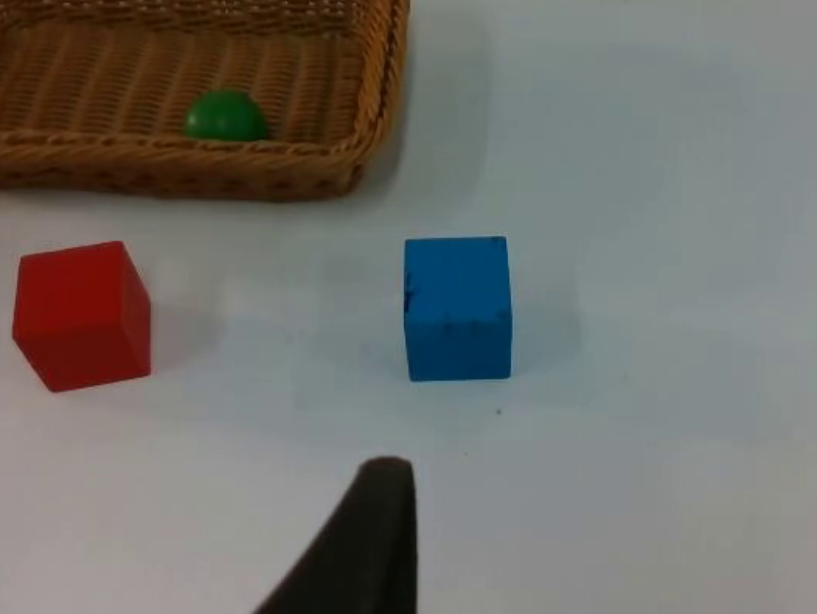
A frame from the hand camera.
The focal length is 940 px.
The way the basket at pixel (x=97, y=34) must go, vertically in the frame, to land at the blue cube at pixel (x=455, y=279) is down.
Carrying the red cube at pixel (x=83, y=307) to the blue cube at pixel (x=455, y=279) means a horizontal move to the right in the frame.
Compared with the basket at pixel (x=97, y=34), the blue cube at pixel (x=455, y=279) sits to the right in the photo.
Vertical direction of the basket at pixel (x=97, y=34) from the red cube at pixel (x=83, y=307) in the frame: up
